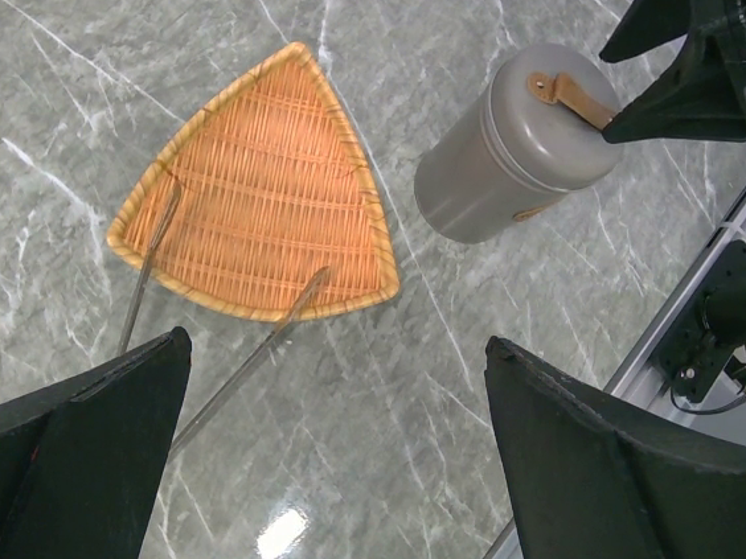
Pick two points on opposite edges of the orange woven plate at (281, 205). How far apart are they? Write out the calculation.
Actual size ≈ 19.9 cm
Edge pixels: (155, 270), (365, 157)
Size in the image = √((365 − 155)² + (270 − 157)²) = 238 px
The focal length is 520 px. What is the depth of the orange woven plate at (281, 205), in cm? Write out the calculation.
Distance = focal length × actual size ÷ size in the image = 520 × 19.9 ÷ 238 = 43.5 cm
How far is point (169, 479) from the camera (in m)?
0.40
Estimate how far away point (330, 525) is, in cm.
42.3
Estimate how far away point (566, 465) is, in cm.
9.1
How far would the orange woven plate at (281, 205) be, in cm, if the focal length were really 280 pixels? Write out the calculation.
Distance = focal length × actual size ÷ size in the image = 280 × 19.9 ÷ 238 = 23.4 cm
